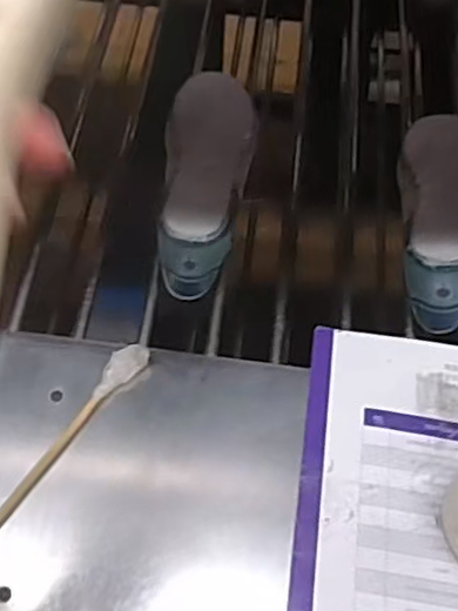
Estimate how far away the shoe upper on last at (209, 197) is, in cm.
74.2
